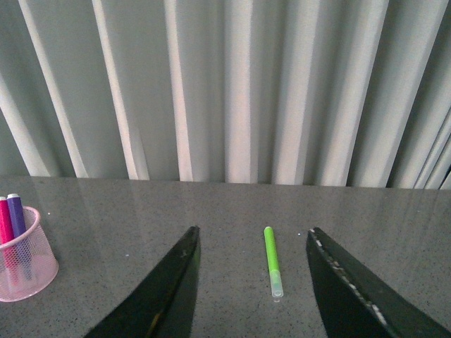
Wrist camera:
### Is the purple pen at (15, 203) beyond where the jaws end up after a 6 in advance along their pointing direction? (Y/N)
Y

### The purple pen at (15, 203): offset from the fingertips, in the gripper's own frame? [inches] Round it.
12 left, 6 down, 9 forward

